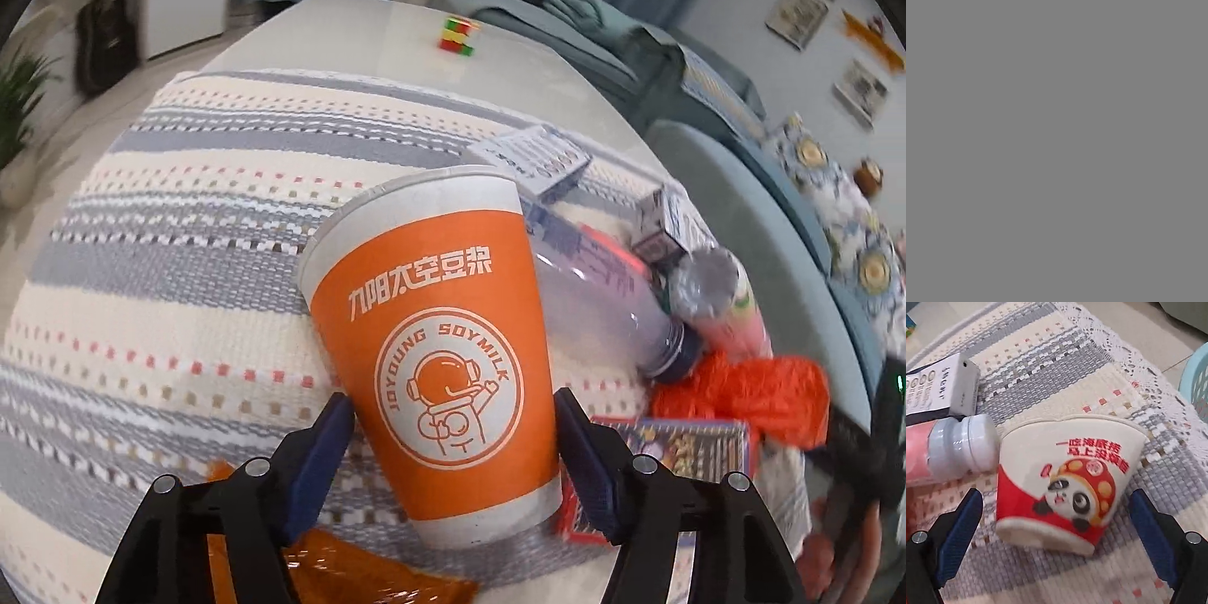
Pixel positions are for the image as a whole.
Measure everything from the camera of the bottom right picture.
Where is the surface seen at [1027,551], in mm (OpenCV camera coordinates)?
(-19, 63, 132)

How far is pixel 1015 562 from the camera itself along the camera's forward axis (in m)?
0.13

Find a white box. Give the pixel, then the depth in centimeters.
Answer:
(929, 390), 17.2 centimeters

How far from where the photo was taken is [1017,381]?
7.73 inches

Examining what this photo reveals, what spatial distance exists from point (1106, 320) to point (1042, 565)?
91.0 cm

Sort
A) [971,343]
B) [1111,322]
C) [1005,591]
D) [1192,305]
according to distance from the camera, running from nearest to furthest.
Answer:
[1005,591]
[971,343]
[1192,305]
[1111,322]

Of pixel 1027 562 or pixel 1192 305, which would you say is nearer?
pixel 1027 562

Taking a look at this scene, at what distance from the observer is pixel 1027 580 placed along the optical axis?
12.4 cm

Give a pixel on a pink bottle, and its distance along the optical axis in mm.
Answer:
[915, 458], 126 mm

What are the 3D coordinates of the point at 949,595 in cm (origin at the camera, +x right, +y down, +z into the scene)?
(-8.4, 11.5, 13.3)

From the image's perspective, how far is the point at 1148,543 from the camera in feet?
0.28

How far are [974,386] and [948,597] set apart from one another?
7.37 inches

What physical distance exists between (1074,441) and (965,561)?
12.0cm

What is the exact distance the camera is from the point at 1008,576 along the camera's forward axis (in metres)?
0.13

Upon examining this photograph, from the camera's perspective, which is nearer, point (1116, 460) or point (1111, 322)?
point (1116, 460)

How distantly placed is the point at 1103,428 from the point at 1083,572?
0.276 ft

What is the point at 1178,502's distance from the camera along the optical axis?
0.11m

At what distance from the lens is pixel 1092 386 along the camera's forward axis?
0.17m

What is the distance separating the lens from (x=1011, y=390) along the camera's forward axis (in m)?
0.19
